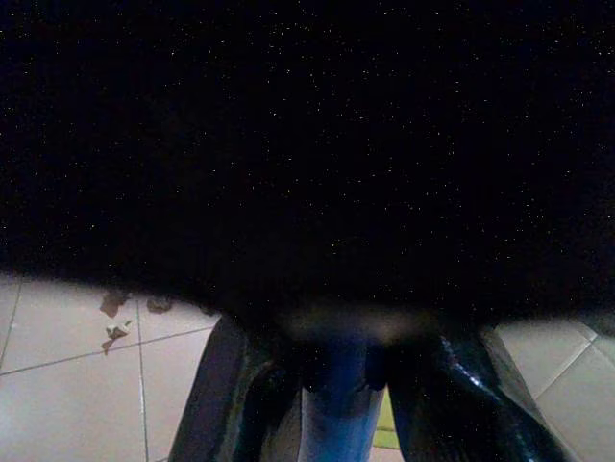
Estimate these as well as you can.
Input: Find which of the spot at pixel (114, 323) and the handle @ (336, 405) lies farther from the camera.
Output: the spot at pixel (114, 323)
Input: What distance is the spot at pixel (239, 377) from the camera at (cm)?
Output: 6.0 centimeters
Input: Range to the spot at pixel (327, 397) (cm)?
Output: 7.6 centimeters
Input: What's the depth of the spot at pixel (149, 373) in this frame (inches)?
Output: 33.7 inches
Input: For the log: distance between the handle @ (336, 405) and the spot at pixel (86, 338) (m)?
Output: 0.988 meters
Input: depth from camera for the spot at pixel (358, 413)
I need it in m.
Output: 0.081 meters
